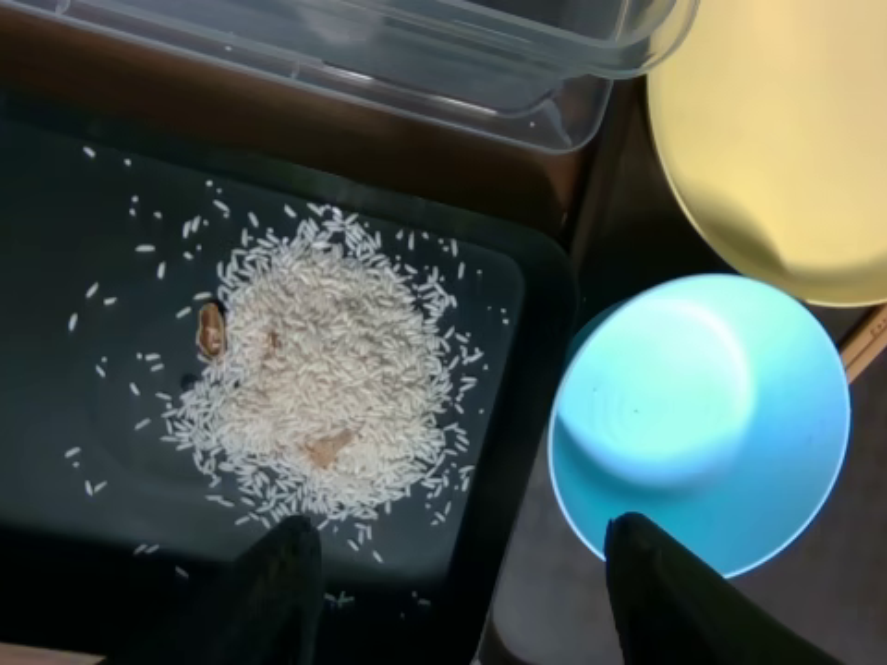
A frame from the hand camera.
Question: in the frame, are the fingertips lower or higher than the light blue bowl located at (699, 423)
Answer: The fingertips are lower in the frame.

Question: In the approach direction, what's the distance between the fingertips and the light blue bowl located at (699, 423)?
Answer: About 15.4 cm, forward only.

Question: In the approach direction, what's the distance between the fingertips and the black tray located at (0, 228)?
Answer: About 14.7 cm, forward only.

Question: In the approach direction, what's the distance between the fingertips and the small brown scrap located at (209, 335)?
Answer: About 14.3 cm, forward only.

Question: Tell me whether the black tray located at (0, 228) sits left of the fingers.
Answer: Yes.

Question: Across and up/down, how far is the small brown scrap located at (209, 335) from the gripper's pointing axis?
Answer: To line the gripper up with the small brown scrap located at (209, 335) in its own frame, it should move 9.9 cm to the left and 3.3 cm down.

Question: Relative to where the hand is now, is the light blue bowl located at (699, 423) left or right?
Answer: The light blue bowl located at (699, 423)? right.

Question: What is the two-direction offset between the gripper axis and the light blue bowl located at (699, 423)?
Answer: The alignment correction needed for the light blue bowl located at (699, 423) in gripper coordinates is 10.9 cm to the right and 8.3 cm down.

